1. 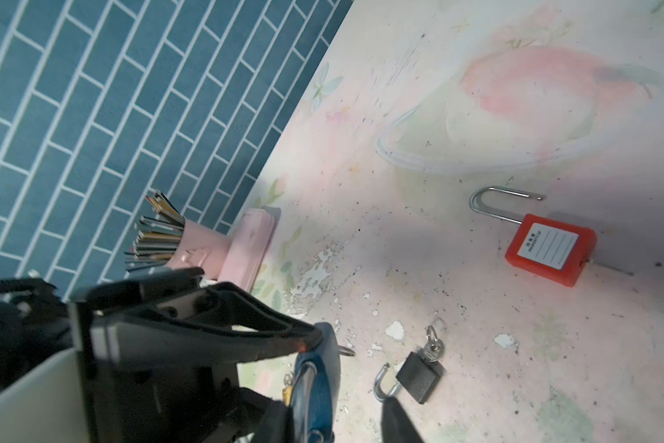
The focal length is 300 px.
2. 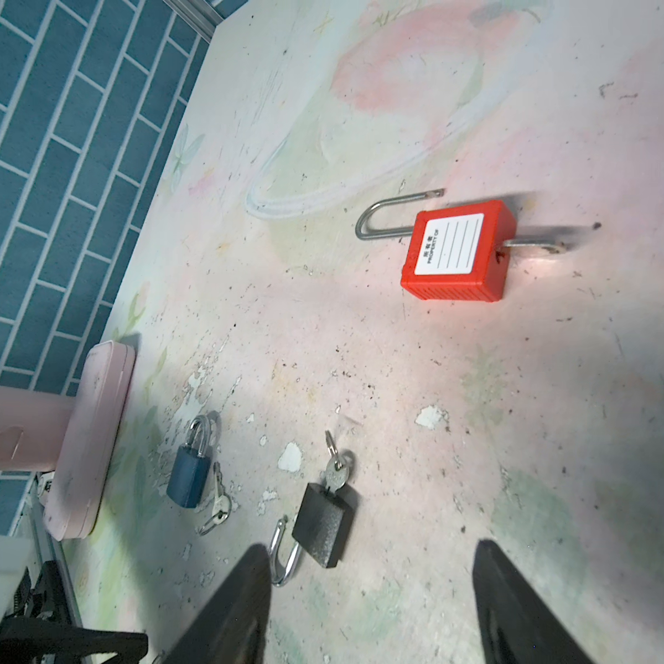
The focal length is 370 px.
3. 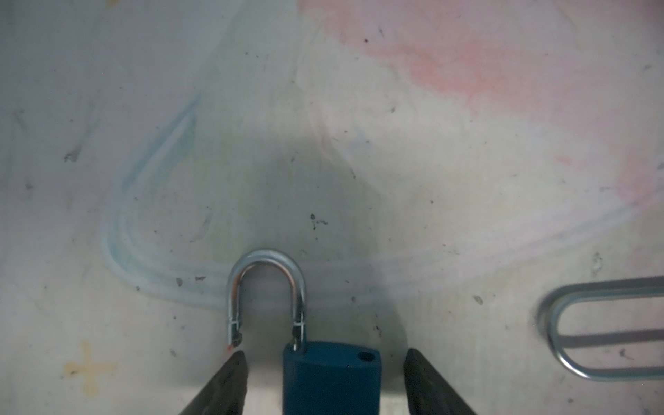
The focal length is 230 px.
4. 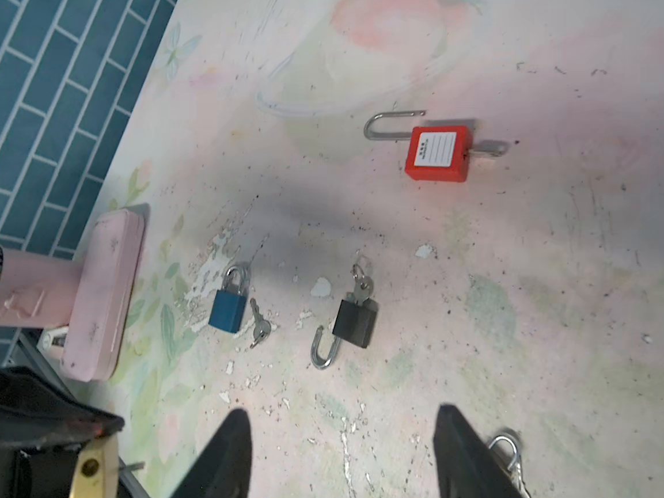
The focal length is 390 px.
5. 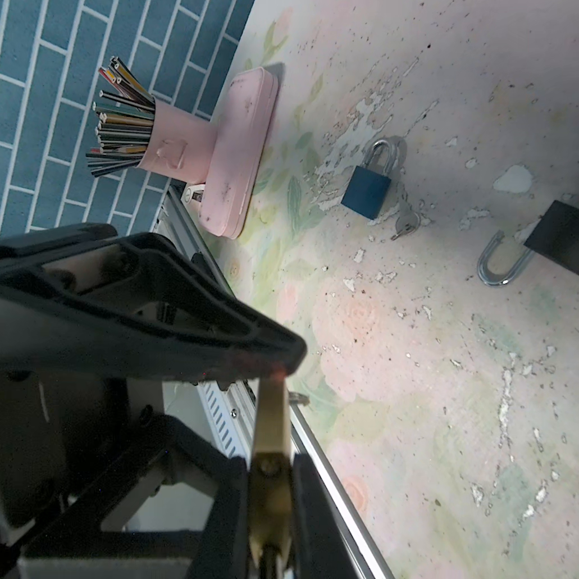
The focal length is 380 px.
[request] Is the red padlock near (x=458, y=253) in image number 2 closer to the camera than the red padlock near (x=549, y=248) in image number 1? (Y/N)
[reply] Y
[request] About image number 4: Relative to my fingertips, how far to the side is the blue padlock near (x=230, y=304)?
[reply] left: 10.4cm
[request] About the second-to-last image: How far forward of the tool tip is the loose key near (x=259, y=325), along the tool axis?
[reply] 22.9cm
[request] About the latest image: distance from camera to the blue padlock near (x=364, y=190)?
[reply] 32.3cm
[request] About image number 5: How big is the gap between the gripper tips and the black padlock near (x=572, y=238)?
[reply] 20.7cm
